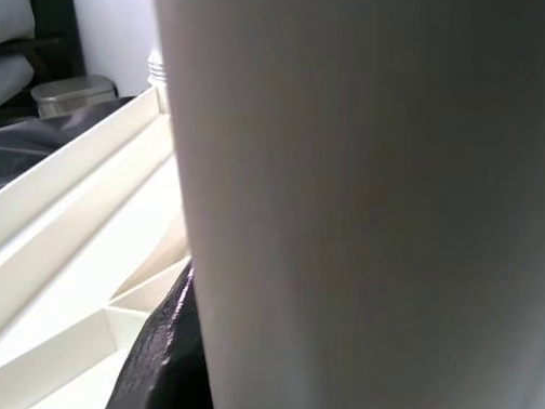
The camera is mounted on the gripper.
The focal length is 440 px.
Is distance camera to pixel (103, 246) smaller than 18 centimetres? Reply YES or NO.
NO
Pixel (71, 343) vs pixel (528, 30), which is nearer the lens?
pixel (528, 30)
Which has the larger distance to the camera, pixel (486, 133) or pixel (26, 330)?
pixel (26, 330)
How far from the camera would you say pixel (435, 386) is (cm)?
5.7
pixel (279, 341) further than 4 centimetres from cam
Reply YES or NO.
YES
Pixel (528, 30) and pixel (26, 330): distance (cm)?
27.6
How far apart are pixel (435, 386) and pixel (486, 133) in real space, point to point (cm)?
3.4
